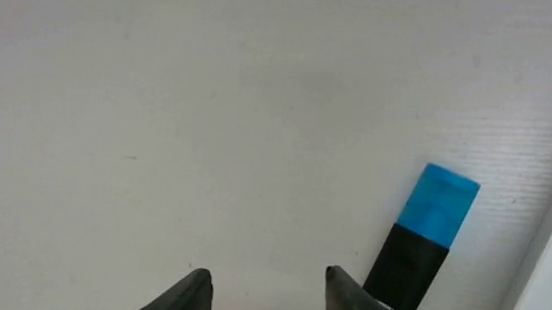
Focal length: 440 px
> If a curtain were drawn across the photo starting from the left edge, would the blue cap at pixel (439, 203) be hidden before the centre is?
No
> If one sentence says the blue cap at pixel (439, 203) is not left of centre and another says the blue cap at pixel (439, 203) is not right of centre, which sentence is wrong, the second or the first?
The second
